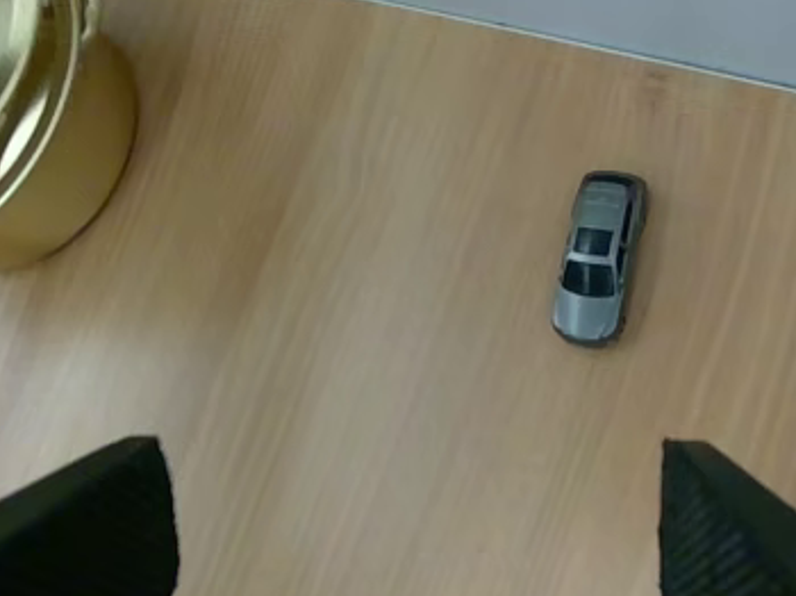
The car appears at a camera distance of 0.320m.
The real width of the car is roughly 0.024m.
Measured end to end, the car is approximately 0.065m.
